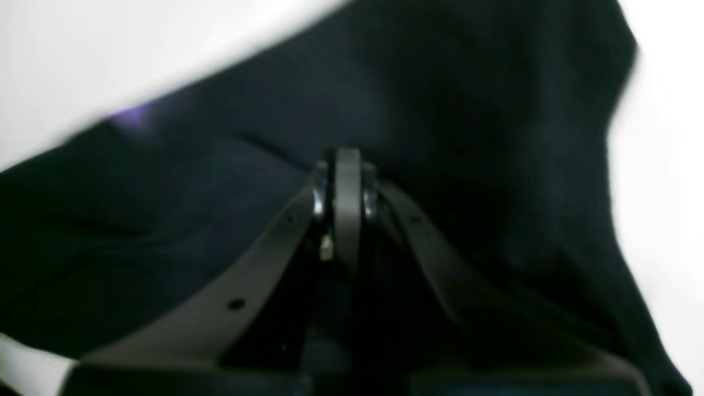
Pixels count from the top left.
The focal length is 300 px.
The image puts the point at (x=193, y=350) at a depth of 1.9in.
The z-distance from the camera to the point at (x=346, y=221) is 3.7in.
In camera coordinates, the point at (x=424, y=267) has a depth of 2.6in.
